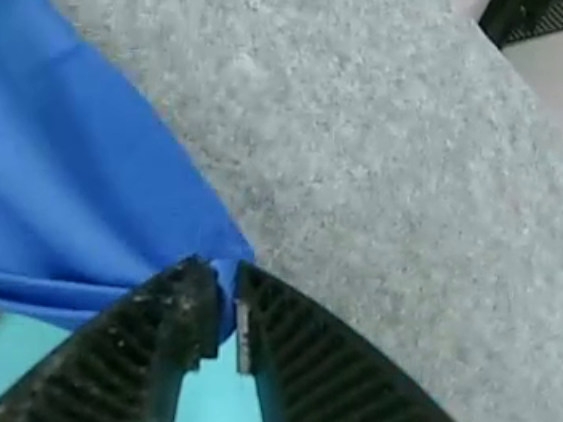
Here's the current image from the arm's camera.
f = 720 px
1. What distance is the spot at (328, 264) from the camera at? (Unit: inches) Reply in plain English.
From the viewpoint of this photo, the spot at (328, 264) is 12.8 inches away.
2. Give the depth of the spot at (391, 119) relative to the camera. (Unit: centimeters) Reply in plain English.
The spot at (391, 119) is at a depth of 34.4 centimeters.
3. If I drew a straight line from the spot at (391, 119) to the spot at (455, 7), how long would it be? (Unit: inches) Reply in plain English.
In the real scene, the spot at (391, 119) and the spot at (455, 7) are separated by 2.8 inches, point to point.
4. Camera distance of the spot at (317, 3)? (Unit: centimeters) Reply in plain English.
The spot at (317, 3) has a depth from the camera of 32.7 centimeters.
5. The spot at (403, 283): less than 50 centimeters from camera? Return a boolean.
True
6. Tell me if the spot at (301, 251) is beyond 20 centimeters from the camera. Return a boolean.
True
